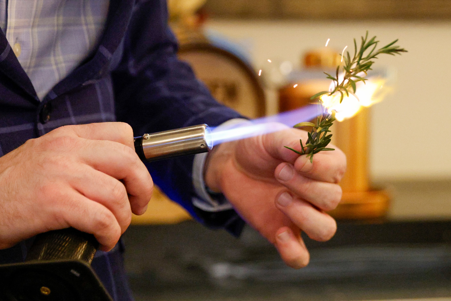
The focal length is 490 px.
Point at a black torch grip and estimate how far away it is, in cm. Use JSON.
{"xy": [63, 246], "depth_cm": 38.9}
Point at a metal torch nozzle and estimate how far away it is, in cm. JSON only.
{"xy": [174, 142], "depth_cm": 42.9}
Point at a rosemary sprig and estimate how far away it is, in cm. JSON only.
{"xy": [343, 88], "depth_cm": 43.0}
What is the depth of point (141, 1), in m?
0.640
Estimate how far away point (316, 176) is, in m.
0.494
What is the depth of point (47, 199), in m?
0.390
